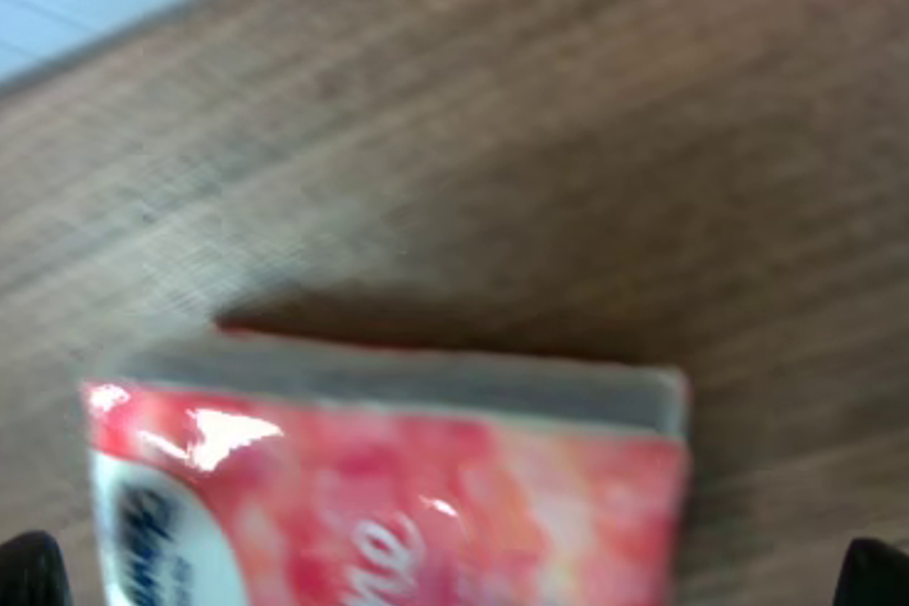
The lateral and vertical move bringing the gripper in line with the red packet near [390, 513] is 0.6 centimetres to the left and 1.0 centimetres up.
